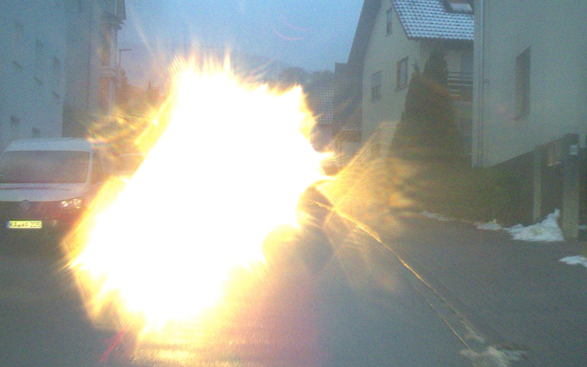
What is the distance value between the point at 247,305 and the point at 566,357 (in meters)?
4.17

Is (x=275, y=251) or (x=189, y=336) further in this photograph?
(x=275, y=251)

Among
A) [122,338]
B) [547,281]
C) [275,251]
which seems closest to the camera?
[122,338]

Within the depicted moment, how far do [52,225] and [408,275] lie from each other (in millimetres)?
5818

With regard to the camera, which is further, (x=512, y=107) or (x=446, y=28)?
(x=446, y=28)

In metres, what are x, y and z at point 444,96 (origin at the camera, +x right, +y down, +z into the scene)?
(5.68, -3.28, 44.78)

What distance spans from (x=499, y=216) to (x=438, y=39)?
28565 millimetres

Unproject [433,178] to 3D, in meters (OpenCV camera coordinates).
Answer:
(3.75, -0.13, 31.83)

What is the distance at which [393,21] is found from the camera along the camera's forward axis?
187ft

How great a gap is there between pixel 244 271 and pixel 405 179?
2262 cm

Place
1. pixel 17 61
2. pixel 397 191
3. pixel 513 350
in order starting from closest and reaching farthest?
1. pixel 513 350
2. pixel 17 61
3. pixel 397 191

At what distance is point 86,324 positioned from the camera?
10952 millimetres

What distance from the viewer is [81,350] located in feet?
31.0

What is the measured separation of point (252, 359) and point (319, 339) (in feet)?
2.78

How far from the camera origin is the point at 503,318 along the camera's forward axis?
427 inches

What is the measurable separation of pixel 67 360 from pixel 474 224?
54.5 ft

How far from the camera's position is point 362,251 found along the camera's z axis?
1855cm

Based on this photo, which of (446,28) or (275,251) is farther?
(446,28)

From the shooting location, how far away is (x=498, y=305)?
38.3ft

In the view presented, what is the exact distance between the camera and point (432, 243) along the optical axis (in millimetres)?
19798

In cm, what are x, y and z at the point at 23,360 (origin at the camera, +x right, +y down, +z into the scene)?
(-201, 131, 889)

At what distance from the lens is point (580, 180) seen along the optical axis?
18.9 metres

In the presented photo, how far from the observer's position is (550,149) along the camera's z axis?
2148 cm
